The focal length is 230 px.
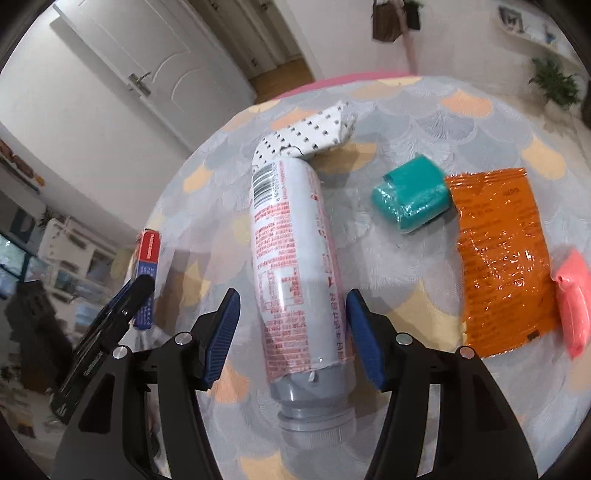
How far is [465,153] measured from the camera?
0.451 ft

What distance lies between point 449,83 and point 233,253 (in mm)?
303

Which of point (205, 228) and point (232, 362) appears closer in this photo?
point (232, 362)

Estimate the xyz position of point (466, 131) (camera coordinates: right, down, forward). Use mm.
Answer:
(152, -97, 142)

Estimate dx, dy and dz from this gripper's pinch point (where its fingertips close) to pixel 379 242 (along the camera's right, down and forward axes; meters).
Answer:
(0.056, -0.035, 0.017)

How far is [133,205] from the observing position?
3.763 feet

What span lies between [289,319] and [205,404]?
0.443ft

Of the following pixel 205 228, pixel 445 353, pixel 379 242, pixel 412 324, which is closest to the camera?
pixel 445 353

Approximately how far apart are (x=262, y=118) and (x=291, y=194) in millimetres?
215

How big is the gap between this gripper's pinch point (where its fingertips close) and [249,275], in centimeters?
6.3

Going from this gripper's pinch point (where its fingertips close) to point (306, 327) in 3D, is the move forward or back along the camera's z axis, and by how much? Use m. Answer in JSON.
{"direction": "back", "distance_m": 0.035}

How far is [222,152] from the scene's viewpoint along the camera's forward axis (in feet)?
0.93

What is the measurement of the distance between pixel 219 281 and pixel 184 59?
186.4 cm

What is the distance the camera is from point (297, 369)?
0.290ft

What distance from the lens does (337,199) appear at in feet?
0.57

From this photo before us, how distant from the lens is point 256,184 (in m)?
0.14

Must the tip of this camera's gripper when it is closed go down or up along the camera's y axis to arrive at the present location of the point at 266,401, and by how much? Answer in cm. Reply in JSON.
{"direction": "down", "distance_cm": 7.5}

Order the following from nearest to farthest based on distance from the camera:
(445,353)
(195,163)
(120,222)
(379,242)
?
(445,353) → (379,242) → (195,163) → (120,222)

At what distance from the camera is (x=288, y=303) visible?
0.10 metres

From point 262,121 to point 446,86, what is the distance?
0.24 m

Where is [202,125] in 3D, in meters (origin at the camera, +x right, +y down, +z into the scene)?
(-0.695, -0.858, 1.446)

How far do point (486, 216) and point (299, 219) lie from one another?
11.2 cm

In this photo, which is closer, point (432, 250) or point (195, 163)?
point (432, 250)

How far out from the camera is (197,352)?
2.82 inches

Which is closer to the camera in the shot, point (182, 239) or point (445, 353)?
point (445, 353)

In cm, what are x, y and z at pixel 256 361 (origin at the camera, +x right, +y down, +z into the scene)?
(-2.7, 8.7, 14.5)

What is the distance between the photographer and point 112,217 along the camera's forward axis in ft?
3.44
